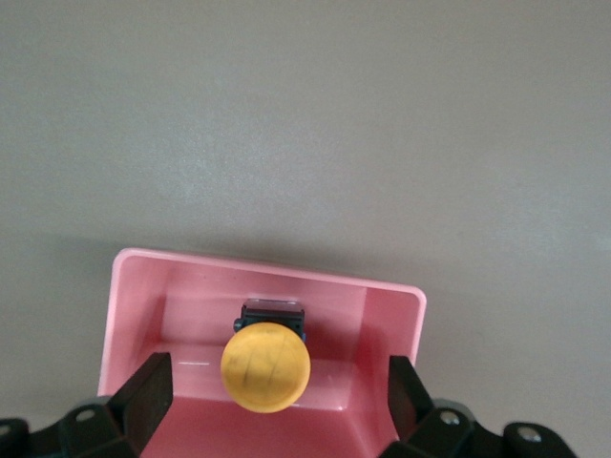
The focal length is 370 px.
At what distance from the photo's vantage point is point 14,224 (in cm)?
21.3

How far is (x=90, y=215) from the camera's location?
0.22m

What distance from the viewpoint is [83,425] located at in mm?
101

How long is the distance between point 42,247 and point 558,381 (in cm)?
35.6

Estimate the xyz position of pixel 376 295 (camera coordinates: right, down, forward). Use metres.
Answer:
(0.042, 0.040, 0.225)

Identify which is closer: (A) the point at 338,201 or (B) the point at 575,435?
(A) the point at 338,201

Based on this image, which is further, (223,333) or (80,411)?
(223,333)

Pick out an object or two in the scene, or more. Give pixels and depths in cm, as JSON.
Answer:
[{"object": "button", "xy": [266, 365], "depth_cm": 15.3}]

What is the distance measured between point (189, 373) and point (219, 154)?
0.451ft

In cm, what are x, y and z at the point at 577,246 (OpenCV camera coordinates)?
(19.3, 1.2, 26.3)

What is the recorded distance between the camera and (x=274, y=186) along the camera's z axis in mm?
232

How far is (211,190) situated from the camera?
227mm

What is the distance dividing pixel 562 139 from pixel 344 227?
0.17 m

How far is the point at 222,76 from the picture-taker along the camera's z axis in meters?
0.23

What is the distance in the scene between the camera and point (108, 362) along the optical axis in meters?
0.16

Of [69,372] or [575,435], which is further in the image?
[575,435]

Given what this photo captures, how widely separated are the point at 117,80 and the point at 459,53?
0.714 feet

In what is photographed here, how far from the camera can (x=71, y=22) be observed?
0.21 m
